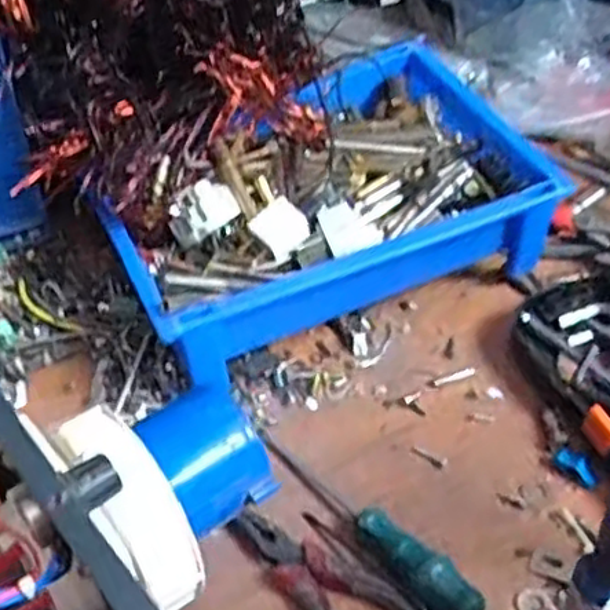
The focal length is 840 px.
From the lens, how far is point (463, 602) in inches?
17.99

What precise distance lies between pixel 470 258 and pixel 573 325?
3.60 inches

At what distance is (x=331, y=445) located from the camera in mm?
559

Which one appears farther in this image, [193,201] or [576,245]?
[576,245]

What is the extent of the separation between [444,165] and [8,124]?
0.327m

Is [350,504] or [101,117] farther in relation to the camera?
[101,117]

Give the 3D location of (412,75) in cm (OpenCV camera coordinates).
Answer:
(9.3, -20.0, 72.9)

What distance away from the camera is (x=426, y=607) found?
0.463 metres

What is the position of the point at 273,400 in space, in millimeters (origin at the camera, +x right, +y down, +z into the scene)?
(-22, 66, 581)

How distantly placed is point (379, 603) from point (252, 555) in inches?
3.10

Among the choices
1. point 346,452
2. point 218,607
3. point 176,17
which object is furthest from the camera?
point 176,17

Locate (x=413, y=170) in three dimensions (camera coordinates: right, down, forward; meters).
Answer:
(0.080, -0.099, 0.615)

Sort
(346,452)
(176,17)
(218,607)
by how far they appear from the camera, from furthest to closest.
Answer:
(176,17), (346,452), (218,607)

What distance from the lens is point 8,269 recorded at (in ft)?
2.124

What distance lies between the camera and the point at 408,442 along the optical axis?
0.557 meters

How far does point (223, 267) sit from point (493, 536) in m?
0.243

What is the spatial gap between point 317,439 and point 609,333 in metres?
0.220

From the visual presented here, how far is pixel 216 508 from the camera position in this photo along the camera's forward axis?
412 millimetres

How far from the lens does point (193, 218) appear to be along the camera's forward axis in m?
0.577

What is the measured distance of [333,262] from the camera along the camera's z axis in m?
0.572

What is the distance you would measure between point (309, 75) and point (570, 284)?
0.256 m

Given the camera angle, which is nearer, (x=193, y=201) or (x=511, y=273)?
(x=193, y=201)

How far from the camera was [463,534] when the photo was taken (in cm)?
51.5
